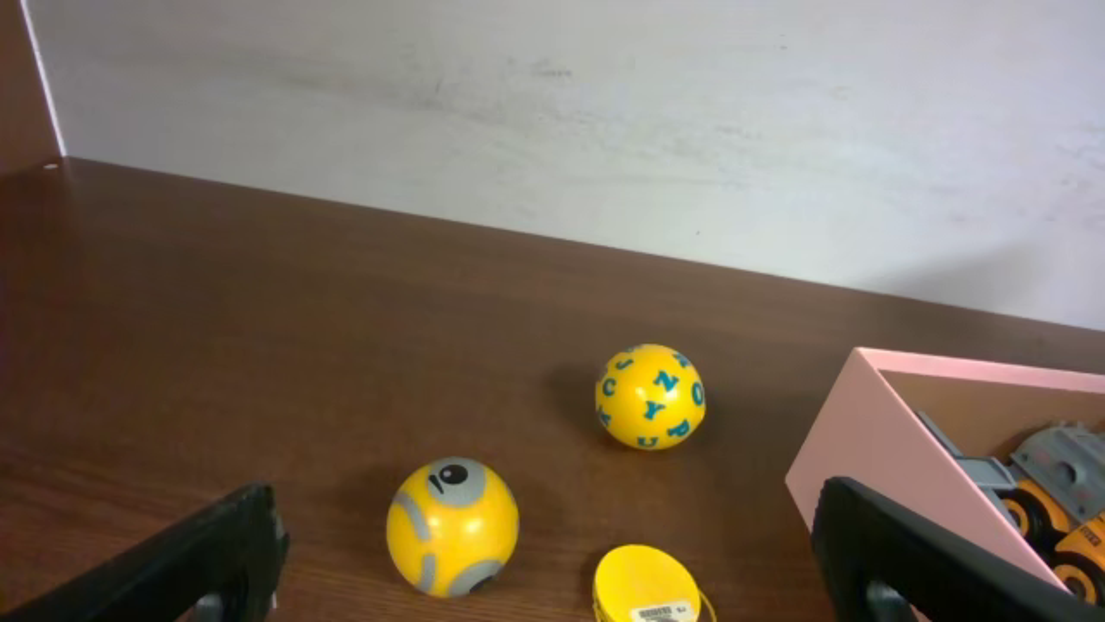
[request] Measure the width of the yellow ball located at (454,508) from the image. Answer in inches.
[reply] 2.2 in
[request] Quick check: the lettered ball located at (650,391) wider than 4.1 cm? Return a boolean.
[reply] true
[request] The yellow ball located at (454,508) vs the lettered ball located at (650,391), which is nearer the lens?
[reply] the yellow ball
